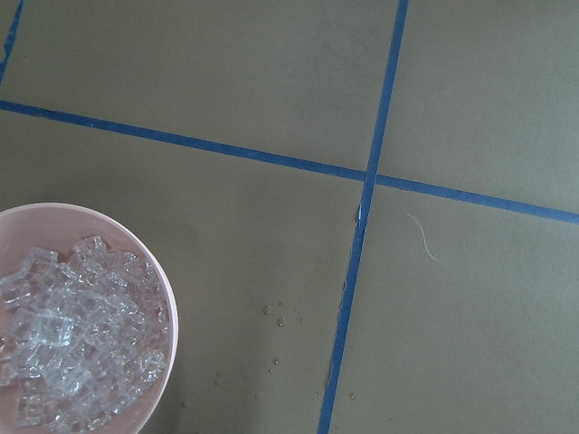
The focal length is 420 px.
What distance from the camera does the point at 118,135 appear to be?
42.8 cm

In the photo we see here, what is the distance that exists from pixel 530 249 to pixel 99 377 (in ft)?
1.350

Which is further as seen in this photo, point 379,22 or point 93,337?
point 379,22

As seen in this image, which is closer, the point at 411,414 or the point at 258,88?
the point at 411,414

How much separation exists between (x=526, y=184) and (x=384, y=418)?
0.267 m

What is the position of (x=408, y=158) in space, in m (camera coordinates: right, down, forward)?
(0.119, -0.058, 0.422)

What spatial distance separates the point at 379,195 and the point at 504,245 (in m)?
0.131

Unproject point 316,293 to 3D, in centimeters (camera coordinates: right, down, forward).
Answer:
(2.5, 7.5, 40.5)

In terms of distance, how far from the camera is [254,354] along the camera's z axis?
397mm

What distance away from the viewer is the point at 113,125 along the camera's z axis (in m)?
0.430

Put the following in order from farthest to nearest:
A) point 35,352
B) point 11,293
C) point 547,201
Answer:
point 547,201, point 11,293, point 35,352

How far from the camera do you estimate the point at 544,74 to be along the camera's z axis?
433 millimetres

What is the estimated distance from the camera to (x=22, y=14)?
17.64 inches

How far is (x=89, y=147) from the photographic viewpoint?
0.426 m

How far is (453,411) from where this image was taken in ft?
1.277

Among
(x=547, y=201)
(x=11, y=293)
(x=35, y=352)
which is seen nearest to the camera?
(x=35, y=352)

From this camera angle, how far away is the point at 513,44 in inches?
17.25

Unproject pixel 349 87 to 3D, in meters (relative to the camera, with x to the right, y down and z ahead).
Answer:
(0.061, -0.133, 0.433)

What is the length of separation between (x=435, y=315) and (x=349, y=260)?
96 millimetres

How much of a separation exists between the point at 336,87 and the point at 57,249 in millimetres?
313

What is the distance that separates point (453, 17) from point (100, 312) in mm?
451

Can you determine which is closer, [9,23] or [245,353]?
[245,353]

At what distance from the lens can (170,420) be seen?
390 mm
